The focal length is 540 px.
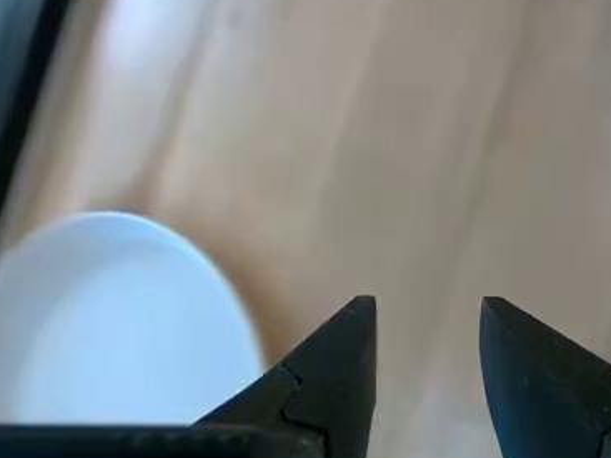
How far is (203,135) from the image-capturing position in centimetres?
28.2

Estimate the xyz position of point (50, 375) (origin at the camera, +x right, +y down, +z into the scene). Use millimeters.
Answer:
(-134, 78, 310)

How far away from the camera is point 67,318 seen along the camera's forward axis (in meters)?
0.31

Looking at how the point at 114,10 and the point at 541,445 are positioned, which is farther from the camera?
the point at 114,10

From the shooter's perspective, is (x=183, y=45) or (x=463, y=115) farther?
(x=183, y=45)

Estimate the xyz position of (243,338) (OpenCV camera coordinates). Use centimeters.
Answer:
(-2.7, 5.0, 25.4)

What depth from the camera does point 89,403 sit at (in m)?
0.30

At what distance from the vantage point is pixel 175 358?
275 mm

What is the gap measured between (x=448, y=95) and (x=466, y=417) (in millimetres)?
136

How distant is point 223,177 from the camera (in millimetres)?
275

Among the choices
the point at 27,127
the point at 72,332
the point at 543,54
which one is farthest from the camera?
the point at 27,127

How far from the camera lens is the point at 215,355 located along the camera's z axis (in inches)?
10.40

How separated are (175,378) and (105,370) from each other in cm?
4.3

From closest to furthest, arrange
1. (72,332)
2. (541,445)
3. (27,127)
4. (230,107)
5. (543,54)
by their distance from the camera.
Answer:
(541,445) < (543,54) < (230,107) < (72,332) < (27,127)

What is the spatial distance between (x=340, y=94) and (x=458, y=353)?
128 mm

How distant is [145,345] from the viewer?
0.930ft

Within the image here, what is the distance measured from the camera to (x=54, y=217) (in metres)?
0.32

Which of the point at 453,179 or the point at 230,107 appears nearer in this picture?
the point at 453,179

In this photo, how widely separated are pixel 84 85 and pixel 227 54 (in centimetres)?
9.3

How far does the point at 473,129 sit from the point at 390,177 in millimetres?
42

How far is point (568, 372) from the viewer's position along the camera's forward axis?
6.8cm

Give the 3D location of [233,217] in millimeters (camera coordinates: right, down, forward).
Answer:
(-34, -6, 270)

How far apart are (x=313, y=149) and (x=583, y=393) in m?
0.20
